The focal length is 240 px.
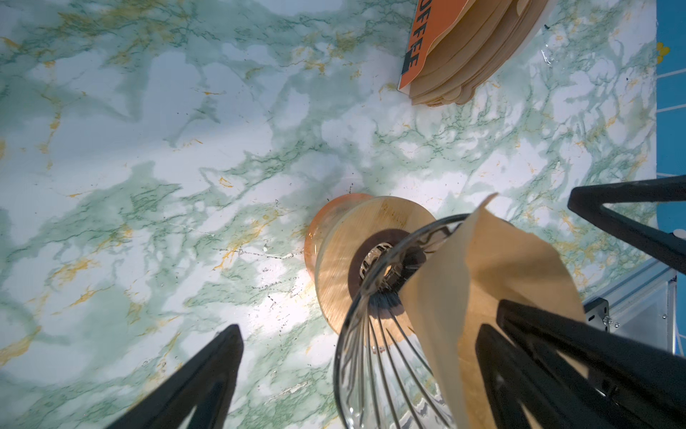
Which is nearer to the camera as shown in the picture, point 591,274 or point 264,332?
point 264,332

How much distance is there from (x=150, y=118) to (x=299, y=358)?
9.97 inches

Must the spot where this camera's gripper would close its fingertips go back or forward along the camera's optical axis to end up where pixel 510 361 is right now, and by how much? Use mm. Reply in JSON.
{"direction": "back", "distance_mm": 19}

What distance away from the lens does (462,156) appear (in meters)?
0.293

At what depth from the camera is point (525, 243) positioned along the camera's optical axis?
89 millimetres

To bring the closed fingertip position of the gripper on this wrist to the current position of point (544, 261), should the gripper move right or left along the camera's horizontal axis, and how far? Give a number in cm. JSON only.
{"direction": "right", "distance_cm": 7.2}

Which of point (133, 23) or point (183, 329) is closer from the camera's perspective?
point (133, 23)

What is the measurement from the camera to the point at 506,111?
1.004 feet

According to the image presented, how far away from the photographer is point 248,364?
24.1 centimetres

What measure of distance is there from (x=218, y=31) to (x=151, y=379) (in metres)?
0.292

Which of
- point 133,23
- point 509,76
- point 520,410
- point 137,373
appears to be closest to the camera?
point 520,410

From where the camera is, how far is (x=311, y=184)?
241 millimetres

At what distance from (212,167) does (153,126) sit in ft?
0.168

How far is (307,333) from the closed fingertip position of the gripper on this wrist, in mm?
191

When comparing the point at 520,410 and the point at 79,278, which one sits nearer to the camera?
the point at 520,410

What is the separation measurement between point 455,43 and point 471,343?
0.228 meters

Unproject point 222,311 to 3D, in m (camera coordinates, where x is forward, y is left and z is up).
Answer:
(0.228, 0.129, -0.100)

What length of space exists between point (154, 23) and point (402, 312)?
283 mm

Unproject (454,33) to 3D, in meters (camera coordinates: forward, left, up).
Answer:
(0.216, -0.086, 0.138)

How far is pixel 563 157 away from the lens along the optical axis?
0.346m

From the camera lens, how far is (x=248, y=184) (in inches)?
8.78

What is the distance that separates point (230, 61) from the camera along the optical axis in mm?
208

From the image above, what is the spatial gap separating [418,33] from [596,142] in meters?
0.337

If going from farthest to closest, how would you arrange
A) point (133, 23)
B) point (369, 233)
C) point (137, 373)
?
point (137, 373) > point (133, 23) > point (369, 233)

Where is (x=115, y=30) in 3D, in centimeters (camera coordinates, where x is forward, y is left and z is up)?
(18.3, 18.5, 11.9)

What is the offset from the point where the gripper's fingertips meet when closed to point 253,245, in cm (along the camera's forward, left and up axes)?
(13.6, 10.0, 0.9)

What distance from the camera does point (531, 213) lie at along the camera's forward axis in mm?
339
